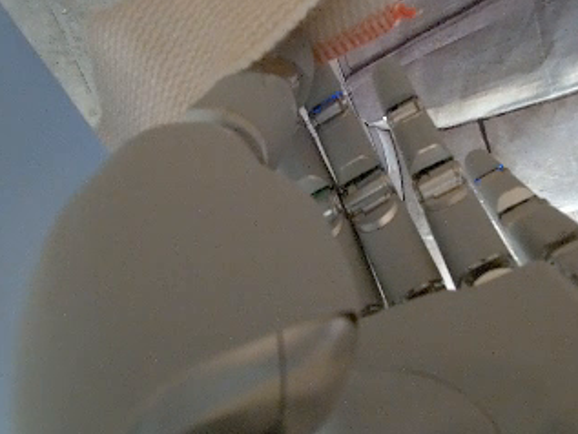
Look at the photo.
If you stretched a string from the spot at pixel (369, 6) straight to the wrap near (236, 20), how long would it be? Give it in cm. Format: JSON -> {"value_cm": 4.1}
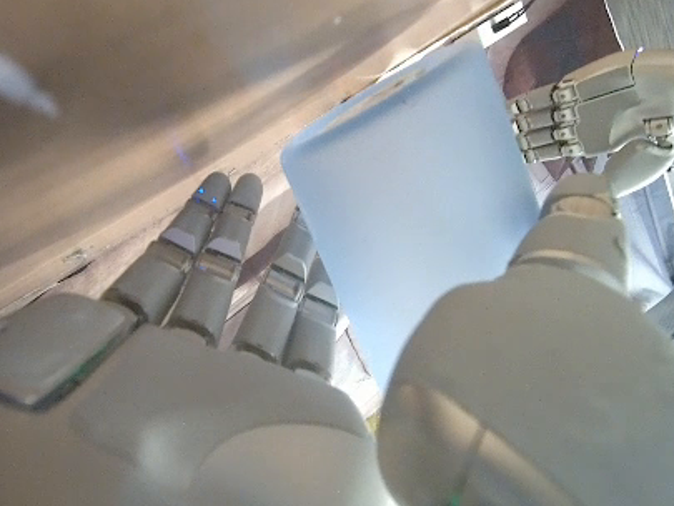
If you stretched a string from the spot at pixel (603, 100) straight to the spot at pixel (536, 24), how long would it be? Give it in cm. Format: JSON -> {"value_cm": 71.9}
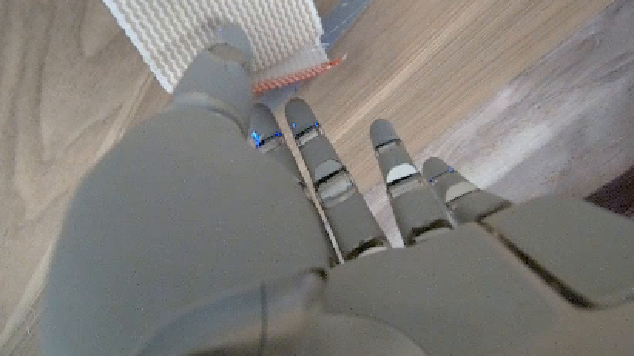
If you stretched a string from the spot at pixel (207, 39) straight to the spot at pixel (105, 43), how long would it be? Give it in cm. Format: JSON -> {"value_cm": 4.0}
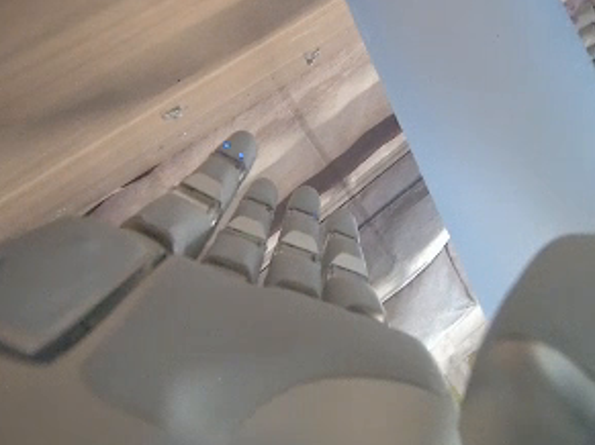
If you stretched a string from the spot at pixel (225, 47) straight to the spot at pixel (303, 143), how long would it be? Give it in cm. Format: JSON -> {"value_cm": 56.7}
